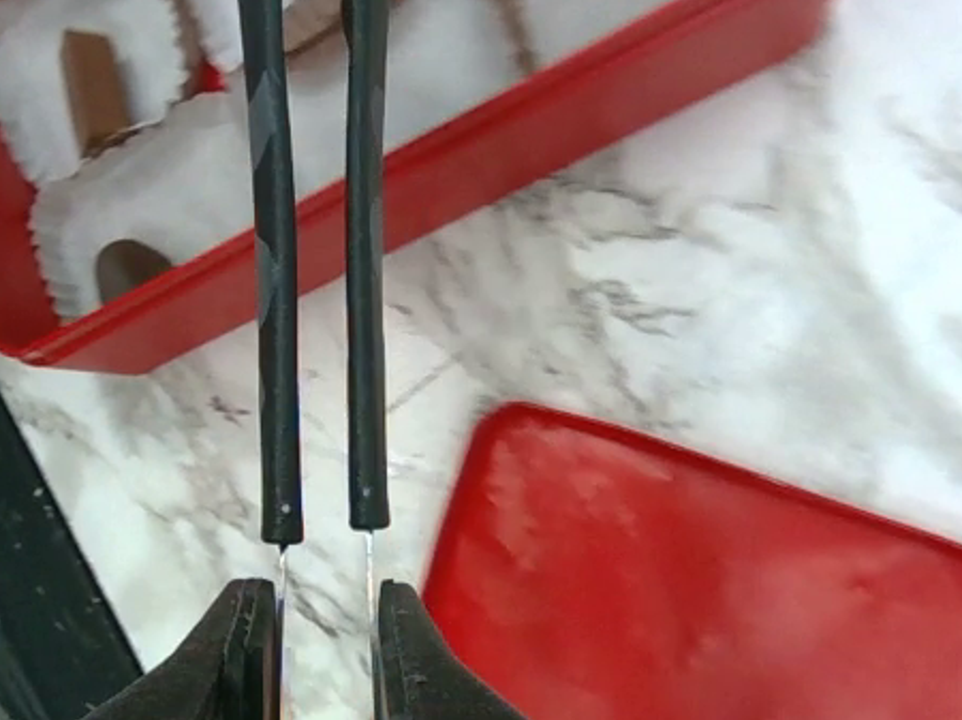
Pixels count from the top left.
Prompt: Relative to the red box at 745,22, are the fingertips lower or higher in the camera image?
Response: lower

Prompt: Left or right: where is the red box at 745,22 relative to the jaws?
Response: right

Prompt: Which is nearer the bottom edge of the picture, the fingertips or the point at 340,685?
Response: the point at 340,685

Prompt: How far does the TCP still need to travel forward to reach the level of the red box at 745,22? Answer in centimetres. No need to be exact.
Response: 14

